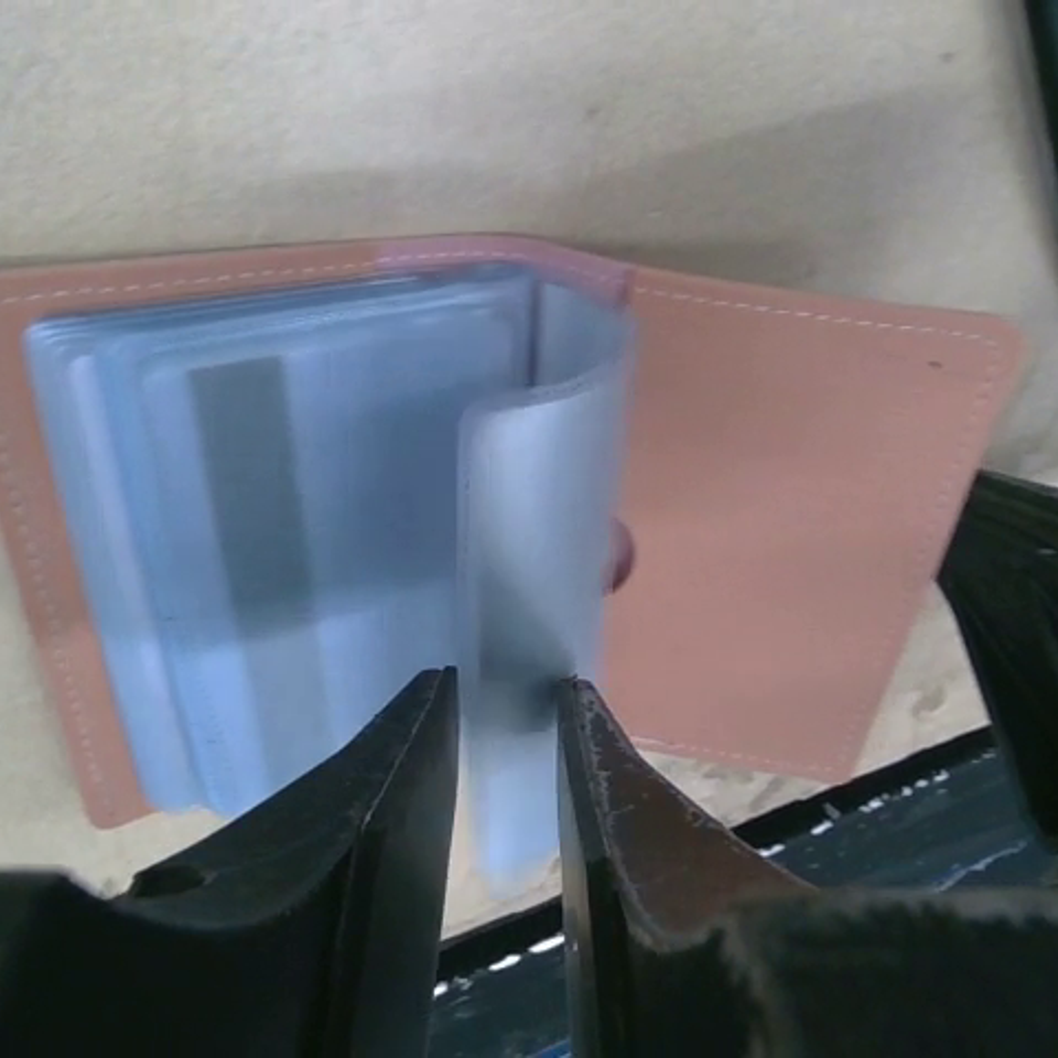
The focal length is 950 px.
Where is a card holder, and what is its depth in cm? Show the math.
Location: (318, 439)
Opposite edges: (9, 554), (964, 493)
Apparent size = sqrt((964 - 9)**2 + (554 - 493)**2) = 957 px
Physical size ~ 15.1 cm
Distance from the camera = focal length * physical size / apparent size = 950 * 15.1 / 957 = 15.0 cm
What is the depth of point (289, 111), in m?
0.128
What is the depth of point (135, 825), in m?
0.188
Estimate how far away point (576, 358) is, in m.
0.145
